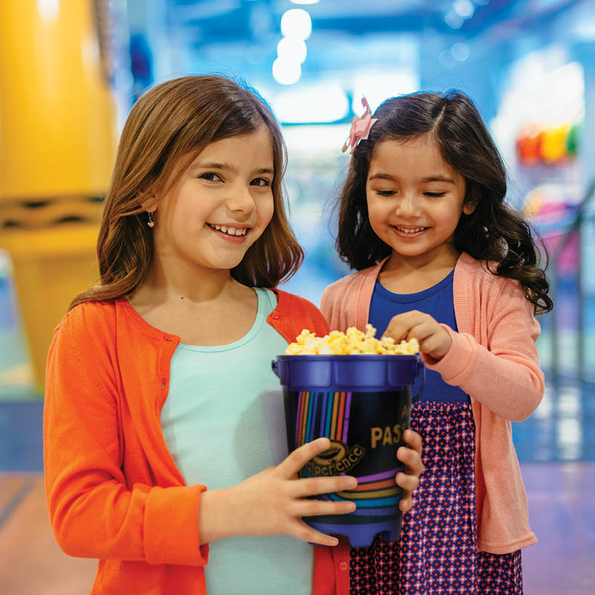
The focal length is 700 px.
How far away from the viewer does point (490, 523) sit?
1.26m

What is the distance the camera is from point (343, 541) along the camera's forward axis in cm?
100

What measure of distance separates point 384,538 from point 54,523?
42cm

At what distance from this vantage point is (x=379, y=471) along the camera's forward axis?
0.88 metres

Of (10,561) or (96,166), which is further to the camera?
(96,166)

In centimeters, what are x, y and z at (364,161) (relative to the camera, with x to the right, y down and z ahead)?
(14, -28, 146)

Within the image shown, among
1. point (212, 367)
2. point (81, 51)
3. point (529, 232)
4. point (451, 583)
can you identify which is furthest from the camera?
point (81, 51)

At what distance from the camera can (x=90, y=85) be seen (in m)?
4.14

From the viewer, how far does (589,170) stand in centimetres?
908

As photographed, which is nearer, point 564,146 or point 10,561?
point 10,561

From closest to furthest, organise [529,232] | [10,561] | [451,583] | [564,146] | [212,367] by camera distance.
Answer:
[212,367]
[451,583]
[529,232]
[10,561]
[564,146]

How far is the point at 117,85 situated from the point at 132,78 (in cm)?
55

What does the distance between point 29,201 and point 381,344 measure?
3.43m

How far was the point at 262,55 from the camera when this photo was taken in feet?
28.5

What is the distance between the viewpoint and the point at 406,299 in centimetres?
139

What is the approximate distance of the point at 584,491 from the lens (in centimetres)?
267

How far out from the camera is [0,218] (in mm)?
3945

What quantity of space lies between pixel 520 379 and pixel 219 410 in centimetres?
50

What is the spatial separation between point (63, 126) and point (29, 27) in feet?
1.84

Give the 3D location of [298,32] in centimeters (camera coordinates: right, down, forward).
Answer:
(1, -318, 843)

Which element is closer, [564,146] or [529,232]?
[529,232]

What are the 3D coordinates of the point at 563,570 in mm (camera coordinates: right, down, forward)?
(782, 804, 2070)

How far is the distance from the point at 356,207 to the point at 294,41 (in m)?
7.66
